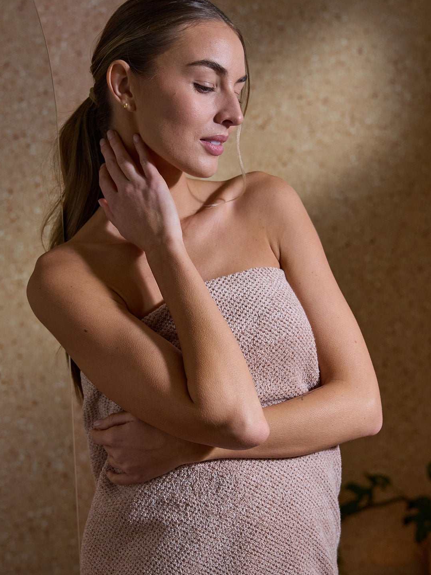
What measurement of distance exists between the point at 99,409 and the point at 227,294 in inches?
9.9

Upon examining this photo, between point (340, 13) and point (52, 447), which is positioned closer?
point (52, 447)

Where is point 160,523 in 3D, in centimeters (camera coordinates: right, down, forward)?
(-7, 31, 91)

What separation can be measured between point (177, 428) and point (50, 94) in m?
0.67

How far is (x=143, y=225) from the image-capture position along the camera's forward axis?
3.03 feet

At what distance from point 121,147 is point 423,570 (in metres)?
1.53

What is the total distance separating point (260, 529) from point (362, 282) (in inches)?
41.2

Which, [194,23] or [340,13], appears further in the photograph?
[340,13]

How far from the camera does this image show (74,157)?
112cm

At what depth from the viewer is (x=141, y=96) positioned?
0.98 m

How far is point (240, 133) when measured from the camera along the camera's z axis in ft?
5.84

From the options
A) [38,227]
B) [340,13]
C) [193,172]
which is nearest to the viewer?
[193,172]

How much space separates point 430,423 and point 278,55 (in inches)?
40.8

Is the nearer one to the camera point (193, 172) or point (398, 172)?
point (193, 172)

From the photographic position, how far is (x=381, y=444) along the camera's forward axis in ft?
6.20

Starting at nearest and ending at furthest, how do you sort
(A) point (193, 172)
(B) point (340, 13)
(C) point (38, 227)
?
1. (A) point (193, 172)
2. (C) point (38, 227)
3. (B) point (340, 13)

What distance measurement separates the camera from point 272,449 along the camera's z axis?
92 cm

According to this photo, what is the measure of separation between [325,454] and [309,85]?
3.55 ft

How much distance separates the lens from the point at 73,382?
50.7 inches

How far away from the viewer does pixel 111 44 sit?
1025 millimetres

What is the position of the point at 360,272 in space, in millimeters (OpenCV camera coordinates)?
(371, -37, 1855)

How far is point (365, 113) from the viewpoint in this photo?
1.83 metres

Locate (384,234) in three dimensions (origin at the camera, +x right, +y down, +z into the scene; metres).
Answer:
(0.43, -0.13, 1.87)
